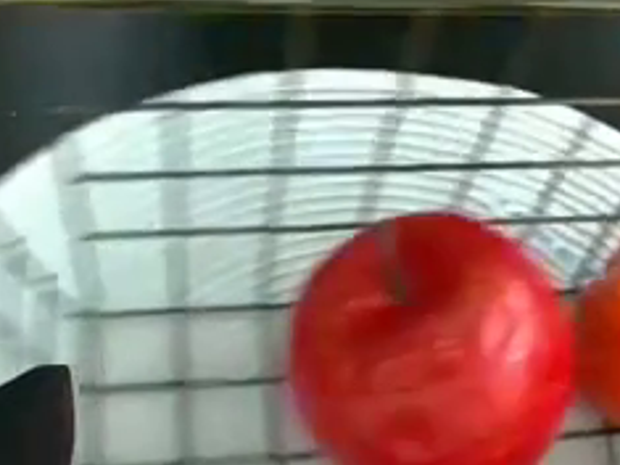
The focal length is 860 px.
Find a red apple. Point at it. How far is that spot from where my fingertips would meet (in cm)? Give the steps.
Where the fingertips would meet: pixel (389, 412), depth ≈ 10.9 cm
Red apple: pixel (431, 339), depth ≈ 21.0 cm
Ahead = object depth - fingertip depth = 21.0 - 10.9 = 10.1 cm
Right of the fingertips ≈ 2.0 cm
Down from the fingertips ≈ -0.1 cm
Total distance = √(ahead² + right² + down²) = √(10.1² + 2.0² + (-0.1)²) = 10.3 cm
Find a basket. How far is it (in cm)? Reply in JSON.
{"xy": [114, 257], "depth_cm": 29.2}
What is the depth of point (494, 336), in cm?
21.0
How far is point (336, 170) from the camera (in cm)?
30.9
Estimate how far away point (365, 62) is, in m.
0.34
